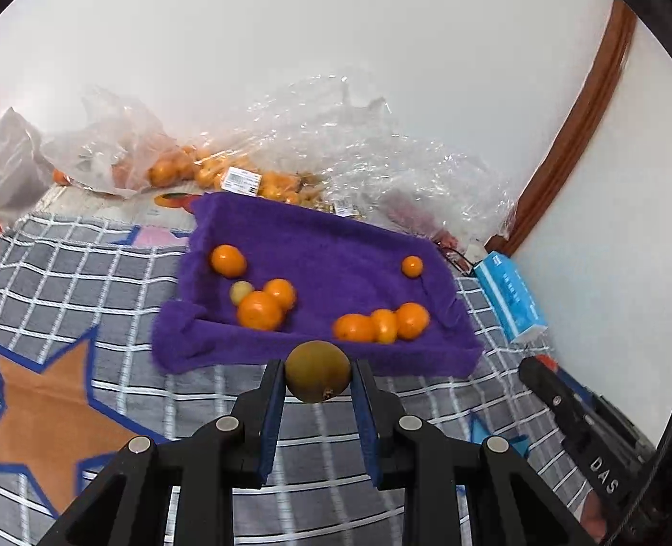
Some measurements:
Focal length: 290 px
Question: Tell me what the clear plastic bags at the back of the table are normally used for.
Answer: Holding and carrying items

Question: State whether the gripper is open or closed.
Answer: Partly open, holding a fruit

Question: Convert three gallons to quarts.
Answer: 12 quarts

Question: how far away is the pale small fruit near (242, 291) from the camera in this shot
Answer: 264 millimeters

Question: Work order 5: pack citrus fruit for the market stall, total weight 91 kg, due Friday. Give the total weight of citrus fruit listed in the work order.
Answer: 91 kg

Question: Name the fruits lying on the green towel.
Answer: The towel is purple, not green, and the fruits on it are mostly orange citrus fruits.

